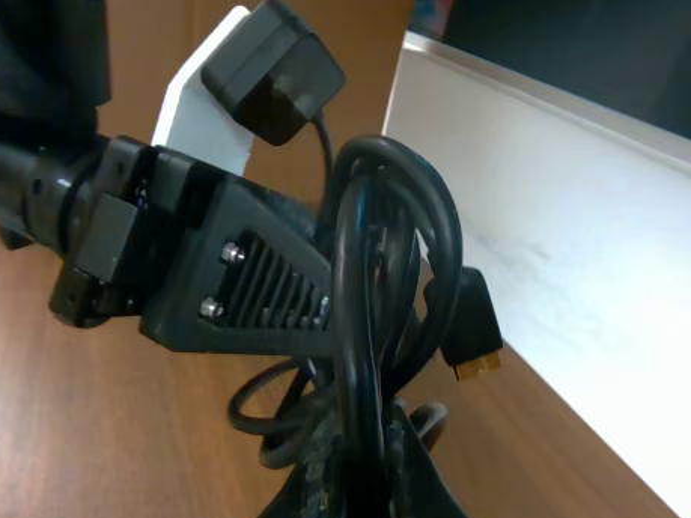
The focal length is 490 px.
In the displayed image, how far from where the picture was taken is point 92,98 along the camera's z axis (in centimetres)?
21.1

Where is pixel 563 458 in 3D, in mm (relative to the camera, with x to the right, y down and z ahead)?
(286, 261, 621)

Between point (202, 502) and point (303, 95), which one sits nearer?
point (303, 95)

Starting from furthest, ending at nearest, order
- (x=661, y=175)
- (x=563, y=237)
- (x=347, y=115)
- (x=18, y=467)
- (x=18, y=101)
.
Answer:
(x=347, y=115), (x=563, y=237), (x=661, y=175), (x=18, y=467), (x=18, y=101)

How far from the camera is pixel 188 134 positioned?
190 mm

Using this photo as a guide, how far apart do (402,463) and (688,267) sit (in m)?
0.617

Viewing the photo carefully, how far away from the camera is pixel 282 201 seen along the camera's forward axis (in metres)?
0.195

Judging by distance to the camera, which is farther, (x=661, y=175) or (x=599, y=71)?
(x=599, y=71)

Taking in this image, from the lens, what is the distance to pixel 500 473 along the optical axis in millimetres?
584

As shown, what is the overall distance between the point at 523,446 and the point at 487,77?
23.25 inches

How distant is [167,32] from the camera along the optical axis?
810 mm

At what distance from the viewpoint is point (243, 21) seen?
0.604 ft

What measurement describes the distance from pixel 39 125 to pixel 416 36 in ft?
3.122

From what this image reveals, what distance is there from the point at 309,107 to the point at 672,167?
536 mm

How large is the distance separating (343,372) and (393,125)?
1055 millimetres

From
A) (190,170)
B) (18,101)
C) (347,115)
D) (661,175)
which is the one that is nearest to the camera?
(190,170)

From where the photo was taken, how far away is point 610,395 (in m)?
0.645

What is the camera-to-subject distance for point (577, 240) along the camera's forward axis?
67.8cm

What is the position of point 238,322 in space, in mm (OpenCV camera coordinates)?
(-38, 23, 181)

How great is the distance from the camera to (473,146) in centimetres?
86.1

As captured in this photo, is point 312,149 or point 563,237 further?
point 312,149

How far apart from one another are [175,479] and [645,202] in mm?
627

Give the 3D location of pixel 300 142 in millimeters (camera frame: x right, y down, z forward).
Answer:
(-93, -246, 1037)
